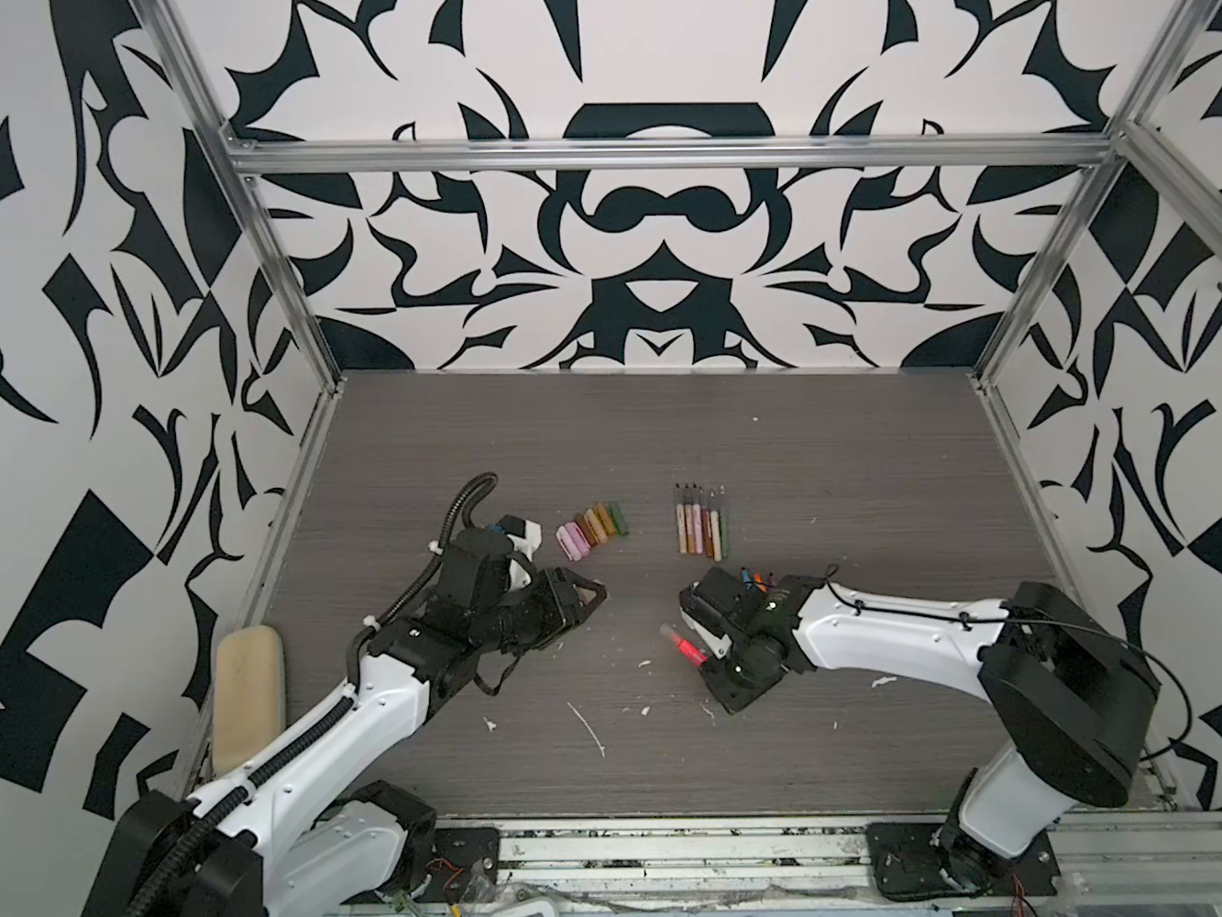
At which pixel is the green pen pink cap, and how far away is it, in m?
(725, 525), 1.025 m
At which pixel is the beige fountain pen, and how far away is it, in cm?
(679, 516), 103.6 cm
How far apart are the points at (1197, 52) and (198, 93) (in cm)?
121.9
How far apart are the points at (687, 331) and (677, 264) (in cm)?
14.3
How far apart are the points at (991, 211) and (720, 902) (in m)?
0.996
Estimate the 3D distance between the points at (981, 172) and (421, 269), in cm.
85.1
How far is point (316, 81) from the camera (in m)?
0.886
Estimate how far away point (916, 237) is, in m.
1.077
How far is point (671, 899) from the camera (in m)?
0.736
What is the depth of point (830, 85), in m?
0.897
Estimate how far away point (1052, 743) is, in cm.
45.8
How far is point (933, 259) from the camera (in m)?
1.103
